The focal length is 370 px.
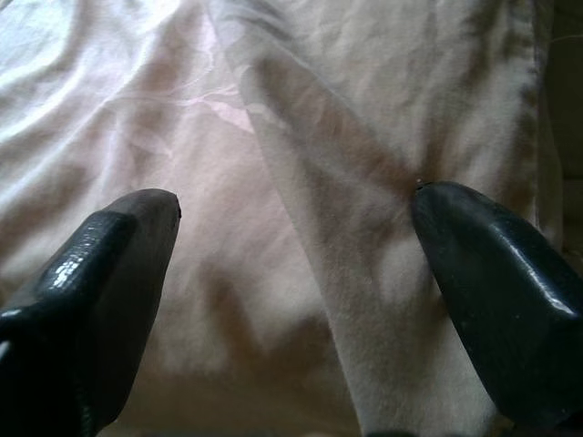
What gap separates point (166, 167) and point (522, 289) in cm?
12.5

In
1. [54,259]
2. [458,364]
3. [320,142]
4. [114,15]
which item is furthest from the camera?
[114,15]

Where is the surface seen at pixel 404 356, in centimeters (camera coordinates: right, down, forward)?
(2.8, 3.4, 9.0)

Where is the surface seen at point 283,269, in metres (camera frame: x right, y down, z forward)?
(-0.002, 0.016, 0.109)

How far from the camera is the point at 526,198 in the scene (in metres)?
0.111

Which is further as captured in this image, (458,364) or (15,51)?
(15,51)

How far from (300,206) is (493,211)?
0.167ft

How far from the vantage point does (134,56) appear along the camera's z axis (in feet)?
0.610

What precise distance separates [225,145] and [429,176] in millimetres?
73

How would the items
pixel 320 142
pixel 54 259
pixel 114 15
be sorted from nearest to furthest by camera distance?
pixel 54 259, pixel 320 142, pixel 114 15

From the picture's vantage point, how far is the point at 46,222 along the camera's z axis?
15.3 cm

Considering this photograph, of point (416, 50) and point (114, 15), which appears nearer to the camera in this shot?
point (416, 50)

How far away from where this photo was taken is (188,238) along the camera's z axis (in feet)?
0.403

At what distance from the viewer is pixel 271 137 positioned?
121mm

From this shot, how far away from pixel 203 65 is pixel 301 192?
0.092 metres

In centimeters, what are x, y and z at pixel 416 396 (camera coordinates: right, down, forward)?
(3.0, 4.2, 8.7)

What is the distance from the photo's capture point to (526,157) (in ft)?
0.373

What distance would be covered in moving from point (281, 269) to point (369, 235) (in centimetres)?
2.8

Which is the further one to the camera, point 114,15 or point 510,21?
point 114,15

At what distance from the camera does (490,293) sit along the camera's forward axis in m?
0.070

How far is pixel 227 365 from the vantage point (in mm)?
109

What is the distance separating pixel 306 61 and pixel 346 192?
58 millimetres

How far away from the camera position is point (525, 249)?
64mm
